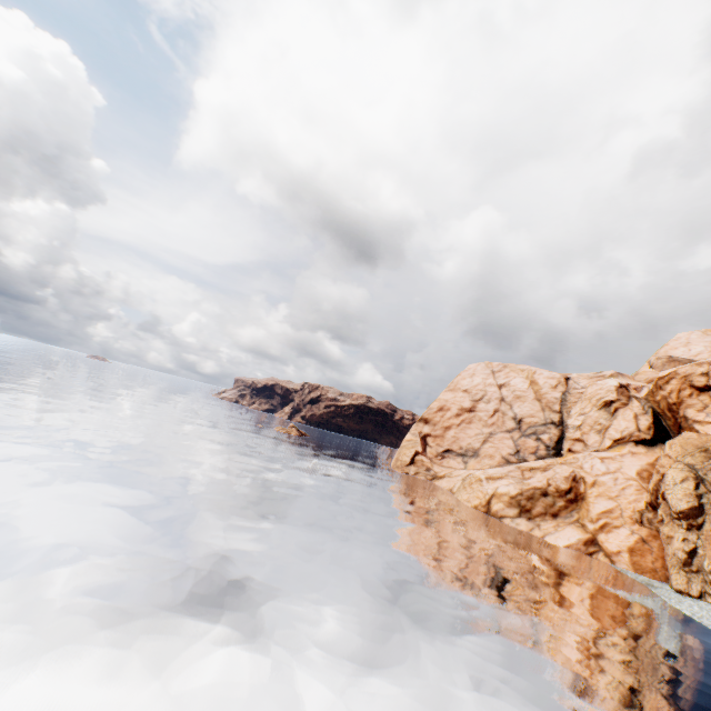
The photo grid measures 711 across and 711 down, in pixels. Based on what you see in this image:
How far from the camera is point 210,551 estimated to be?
17.2m

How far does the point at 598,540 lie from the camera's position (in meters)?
37.1

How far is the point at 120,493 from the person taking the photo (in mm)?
21547

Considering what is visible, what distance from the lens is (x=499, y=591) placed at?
21297 millimetres

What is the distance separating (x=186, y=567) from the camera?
602 inches

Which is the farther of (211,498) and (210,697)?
(211,498)

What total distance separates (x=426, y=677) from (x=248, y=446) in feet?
140

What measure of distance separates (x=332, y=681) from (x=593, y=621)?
17.8 metres

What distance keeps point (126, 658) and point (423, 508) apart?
3322 cm

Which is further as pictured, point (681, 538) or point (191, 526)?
point (681, 538)

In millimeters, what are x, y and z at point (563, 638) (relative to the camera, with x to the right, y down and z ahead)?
(10245, 13906, 17484)

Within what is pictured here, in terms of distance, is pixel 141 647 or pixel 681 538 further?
pixel 681 538

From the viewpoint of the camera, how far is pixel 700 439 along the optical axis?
35438 mm

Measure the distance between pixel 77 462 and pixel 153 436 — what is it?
16308 mm

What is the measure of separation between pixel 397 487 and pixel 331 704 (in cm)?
3934

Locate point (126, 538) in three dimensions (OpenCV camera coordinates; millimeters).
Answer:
(-10607, 8450, 16438)

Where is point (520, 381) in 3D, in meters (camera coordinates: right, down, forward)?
(35.18, 5.57, 75.81)

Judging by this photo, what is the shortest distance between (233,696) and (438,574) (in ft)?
49.0

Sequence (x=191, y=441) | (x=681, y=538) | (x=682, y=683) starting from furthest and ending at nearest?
(x=191, y=441) > (x=681, y=538) > (x=682, y=683)

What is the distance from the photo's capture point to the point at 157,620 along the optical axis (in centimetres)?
1170

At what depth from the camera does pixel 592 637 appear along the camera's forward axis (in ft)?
60.2

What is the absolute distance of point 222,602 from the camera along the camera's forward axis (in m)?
13.5

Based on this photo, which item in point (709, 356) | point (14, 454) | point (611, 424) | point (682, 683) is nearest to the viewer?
point (682, 683)
